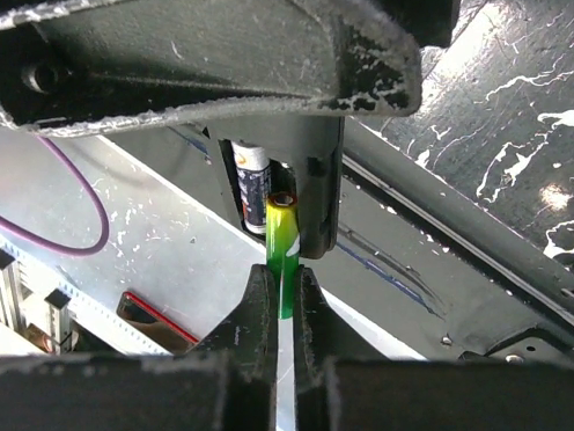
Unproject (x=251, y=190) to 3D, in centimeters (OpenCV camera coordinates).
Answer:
(-1.0, -0.7, 12.6)

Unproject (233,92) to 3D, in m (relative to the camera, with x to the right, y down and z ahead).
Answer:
(-0.009, -0.021, 0.079)

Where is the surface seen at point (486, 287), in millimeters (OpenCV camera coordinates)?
(150, 54, 337)

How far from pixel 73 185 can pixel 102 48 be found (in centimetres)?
45.6

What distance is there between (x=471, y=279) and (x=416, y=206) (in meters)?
0.071

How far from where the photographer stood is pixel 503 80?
9.60 inches

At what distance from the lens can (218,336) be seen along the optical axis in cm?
8.7

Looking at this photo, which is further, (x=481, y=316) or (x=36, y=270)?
(x=36, y=270)

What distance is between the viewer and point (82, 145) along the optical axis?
0.440m

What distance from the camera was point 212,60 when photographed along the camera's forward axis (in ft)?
0.249

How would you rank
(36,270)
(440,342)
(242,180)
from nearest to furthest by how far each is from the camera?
(242,180), (440,342), (36,270)

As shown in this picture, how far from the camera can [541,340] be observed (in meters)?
0.336

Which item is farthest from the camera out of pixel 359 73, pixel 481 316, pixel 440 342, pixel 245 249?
pixel 245 249

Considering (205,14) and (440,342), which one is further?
(440,342)

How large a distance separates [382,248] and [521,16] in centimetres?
18.9

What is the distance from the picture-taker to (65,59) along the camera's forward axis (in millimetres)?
92

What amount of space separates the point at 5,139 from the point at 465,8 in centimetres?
48.3

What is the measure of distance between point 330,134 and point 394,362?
0.067 m

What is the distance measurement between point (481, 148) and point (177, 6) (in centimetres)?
24.5

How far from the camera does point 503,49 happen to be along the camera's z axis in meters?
0.235

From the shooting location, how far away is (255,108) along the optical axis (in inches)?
3.09

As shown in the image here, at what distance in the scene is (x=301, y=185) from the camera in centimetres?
11.2

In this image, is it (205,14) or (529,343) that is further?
(529,343)
